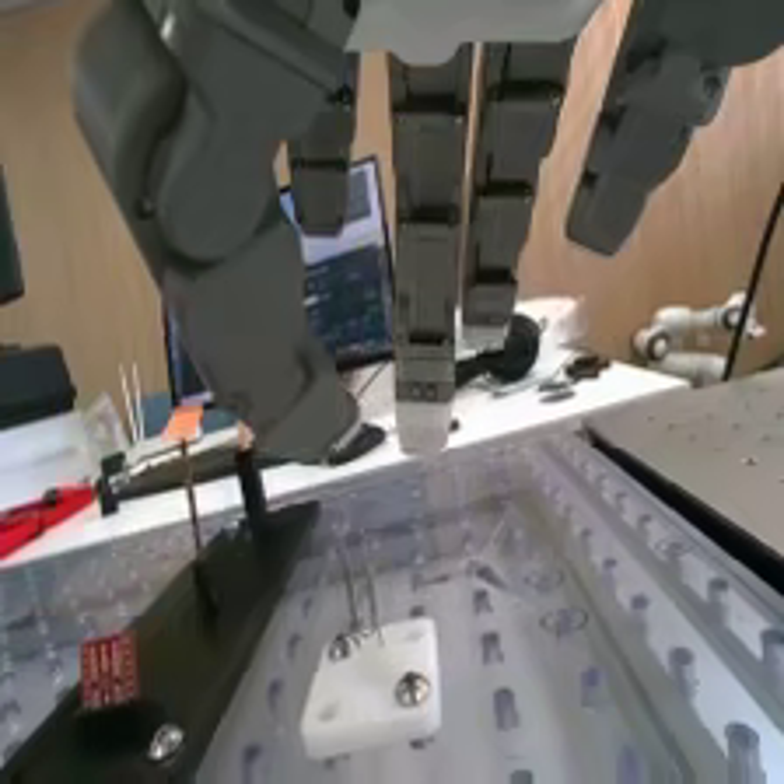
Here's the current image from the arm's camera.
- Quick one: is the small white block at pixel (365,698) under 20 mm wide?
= No
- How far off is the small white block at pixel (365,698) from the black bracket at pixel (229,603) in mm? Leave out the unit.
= 99
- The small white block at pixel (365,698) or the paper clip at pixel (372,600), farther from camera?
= paper clip
